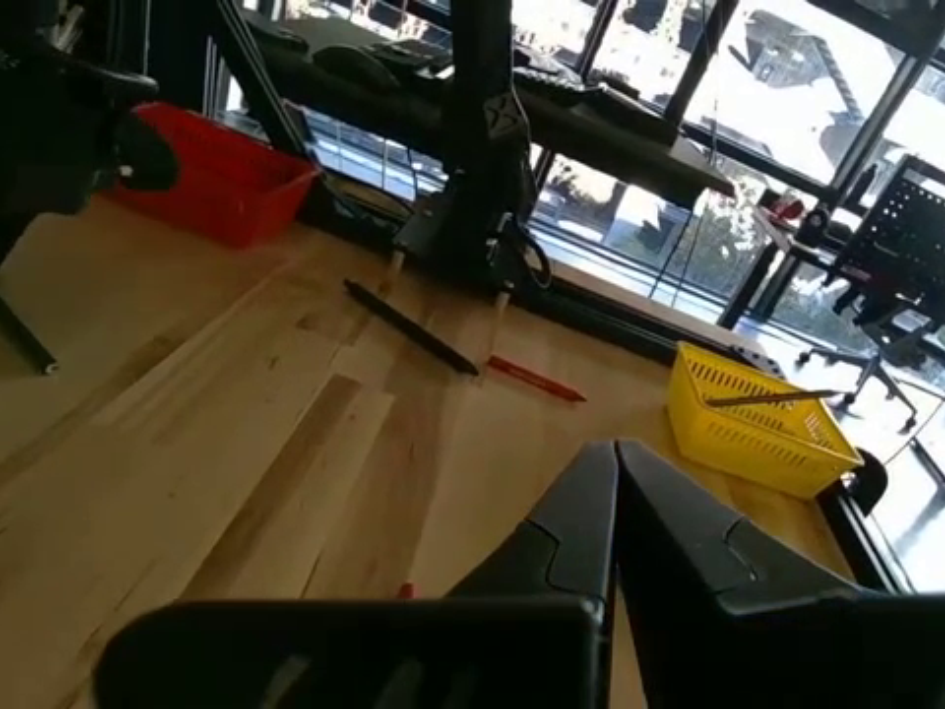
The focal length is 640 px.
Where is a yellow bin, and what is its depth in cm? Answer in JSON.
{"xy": [776, 444], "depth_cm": 50.4}
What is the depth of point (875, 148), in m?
3.452
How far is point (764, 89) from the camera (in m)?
3.351
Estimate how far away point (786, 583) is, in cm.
6.0
